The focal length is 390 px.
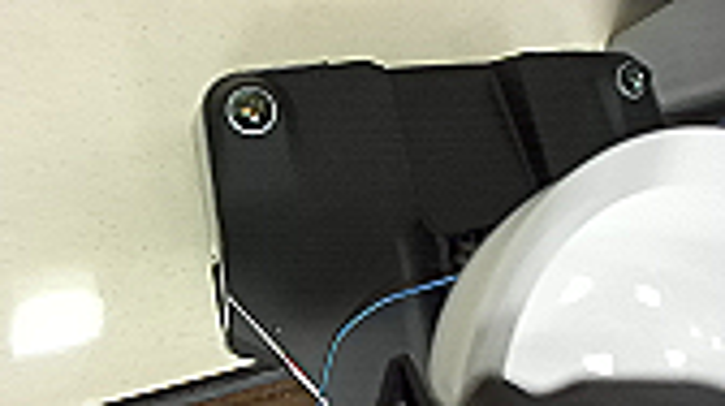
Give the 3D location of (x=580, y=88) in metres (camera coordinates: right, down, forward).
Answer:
(0.311, -0.163, 0.558)

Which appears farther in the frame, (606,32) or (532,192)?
(606,32)

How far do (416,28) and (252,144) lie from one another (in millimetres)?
549

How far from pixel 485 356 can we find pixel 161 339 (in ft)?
2.176

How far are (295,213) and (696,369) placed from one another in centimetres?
34.8

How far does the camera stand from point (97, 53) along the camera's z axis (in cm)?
67.2

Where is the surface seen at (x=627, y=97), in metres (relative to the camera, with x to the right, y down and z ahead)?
(0.385, -0.154, 0.567)

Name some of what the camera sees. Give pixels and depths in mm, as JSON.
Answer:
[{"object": "glossy white bowl", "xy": [610, 287], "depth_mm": 150}]

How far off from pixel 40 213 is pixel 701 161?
0.814 metres

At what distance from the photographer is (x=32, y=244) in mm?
630

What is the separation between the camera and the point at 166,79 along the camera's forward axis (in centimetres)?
69.3

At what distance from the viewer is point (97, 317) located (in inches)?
25.18

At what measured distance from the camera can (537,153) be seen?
52.9cm

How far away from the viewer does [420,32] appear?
827 millimetres

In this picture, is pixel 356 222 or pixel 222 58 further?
pixel 222 58

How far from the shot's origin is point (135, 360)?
645 mm

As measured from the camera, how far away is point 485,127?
1.802 ft

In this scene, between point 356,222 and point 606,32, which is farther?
point 606,32
